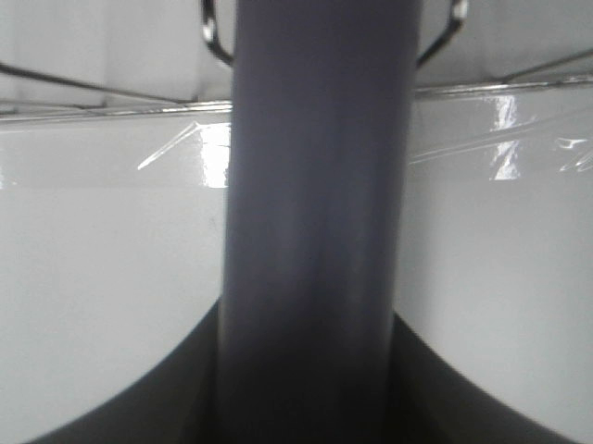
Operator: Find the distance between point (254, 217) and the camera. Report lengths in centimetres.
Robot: 7.7 cm
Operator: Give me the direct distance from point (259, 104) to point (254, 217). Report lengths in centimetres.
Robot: 1.9 cm
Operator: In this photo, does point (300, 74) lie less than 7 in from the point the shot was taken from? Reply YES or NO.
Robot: YES
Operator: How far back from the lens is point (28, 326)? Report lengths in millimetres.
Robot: 208 mm
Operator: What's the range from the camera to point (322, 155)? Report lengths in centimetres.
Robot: 7.3 cm
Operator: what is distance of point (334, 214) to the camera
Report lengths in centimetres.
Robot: 7.4 cm
